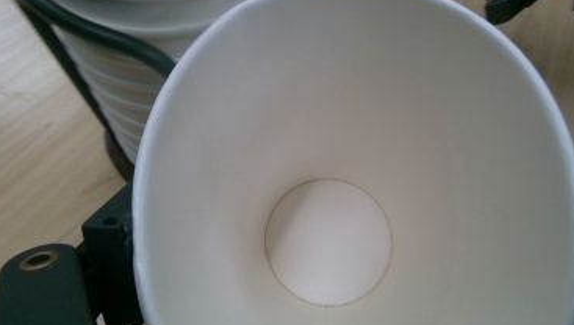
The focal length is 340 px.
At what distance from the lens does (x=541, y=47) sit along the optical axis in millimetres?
362

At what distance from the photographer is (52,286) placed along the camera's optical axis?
57mm

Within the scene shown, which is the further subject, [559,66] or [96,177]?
[559,66]

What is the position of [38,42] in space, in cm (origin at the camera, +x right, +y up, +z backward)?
(-19.8, 9.5, -27.1)

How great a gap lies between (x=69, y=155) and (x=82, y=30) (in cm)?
14.3

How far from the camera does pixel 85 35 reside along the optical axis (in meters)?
0.110

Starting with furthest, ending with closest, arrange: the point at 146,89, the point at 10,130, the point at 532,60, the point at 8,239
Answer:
the point at 532,60 > the point at 10,130 > the point at 8,239 > the point at 146,89

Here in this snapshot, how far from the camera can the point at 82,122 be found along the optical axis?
0.237m

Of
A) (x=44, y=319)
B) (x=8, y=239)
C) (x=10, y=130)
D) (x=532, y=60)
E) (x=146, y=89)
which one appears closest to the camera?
(x=44, y=319)

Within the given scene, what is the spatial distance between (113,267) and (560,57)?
45.6 cm

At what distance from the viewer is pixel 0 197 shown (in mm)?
202

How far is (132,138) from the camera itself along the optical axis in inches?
6.77

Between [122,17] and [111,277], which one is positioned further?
[122,17]

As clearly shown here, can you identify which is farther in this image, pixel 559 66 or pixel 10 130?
pixel 559 66

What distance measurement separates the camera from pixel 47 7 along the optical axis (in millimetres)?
108

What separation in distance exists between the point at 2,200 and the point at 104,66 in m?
0.138

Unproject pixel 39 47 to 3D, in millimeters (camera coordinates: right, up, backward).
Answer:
(-195, 91, -268)

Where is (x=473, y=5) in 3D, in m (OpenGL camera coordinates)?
(0.213, 0.180, -0.388)

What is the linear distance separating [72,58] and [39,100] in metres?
0.135

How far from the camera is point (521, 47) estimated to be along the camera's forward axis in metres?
0.357

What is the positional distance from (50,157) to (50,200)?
0.106ft

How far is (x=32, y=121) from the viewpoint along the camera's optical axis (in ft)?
0.763

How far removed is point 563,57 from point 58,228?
19.00 inches
